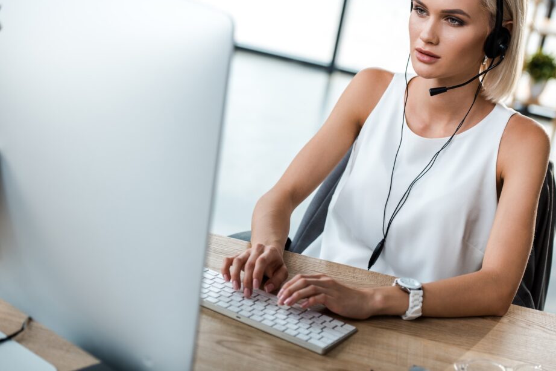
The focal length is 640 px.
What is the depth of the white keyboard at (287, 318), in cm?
101.5
